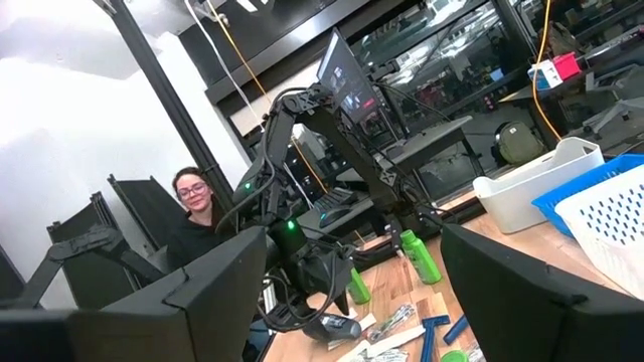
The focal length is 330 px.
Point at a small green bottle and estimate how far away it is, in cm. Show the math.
Position in the image: (415, 247)
Edges: (404, 231), (435, 283)
Size in pixels = √((435 − 404)² + (283 − 231)²) = 61 px
Actual size ≈ 10.2 cm
Distance = focal length × actual size / size in pixels = 330 × 10.2 / 61 = 55.2 cm
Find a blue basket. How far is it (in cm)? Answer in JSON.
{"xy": [627, 161], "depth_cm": 48.1}
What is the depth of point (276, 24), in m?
3.469
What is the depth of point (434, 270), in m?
0.553
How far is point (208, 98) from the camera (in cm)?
362.2
